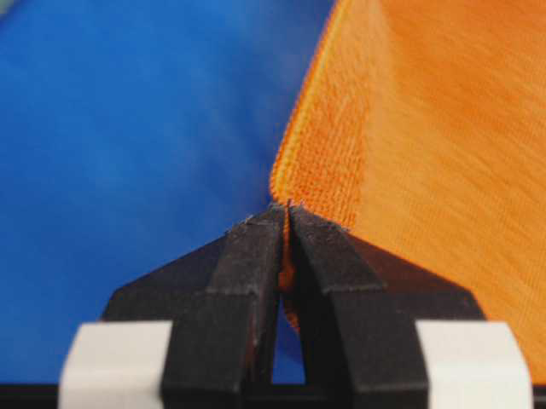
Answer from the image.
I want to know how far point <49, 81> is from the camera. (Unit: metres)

Close to 0.254 metres.

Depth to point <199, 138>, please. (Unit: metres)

Looks like 0.242 metres.

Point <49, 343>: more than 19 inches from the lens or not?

Nope.

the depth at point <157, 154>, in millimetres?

239 millimetres or so.

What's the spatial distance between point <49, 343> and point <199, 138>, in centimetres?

About 10.5 centimetres.

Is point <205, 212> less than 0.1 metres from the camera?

Nope.

